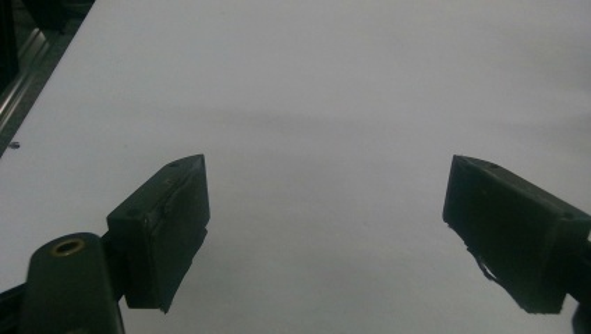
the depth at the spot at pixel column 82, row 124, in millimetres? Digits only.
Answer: 145
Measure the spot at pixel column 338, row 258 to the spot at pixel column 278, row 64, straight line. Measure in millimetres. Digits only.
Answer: 123
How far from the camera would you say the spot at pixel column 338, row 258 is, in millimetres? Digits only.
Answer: 127
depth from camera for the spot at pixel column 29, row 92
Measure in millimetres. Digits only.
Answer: 868
